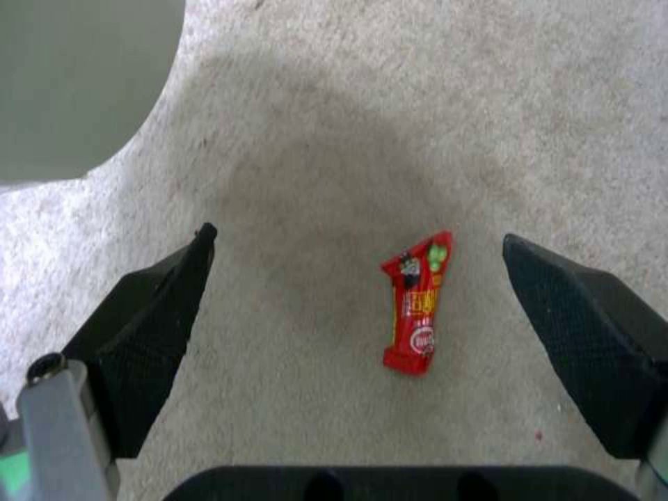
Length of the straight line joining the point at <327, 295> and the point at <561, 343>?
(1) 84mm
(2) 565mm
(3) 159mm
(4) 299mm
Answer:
(3)
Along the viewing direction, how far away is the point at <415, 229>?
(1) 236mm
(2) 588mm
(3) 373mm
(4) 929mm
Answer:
(1)
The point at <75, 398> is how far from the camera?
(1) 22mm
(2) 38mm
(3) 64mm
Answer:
(3)
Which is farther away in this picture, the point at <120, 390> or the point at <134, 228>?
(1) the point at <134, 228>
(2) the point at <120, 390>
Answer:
(1)
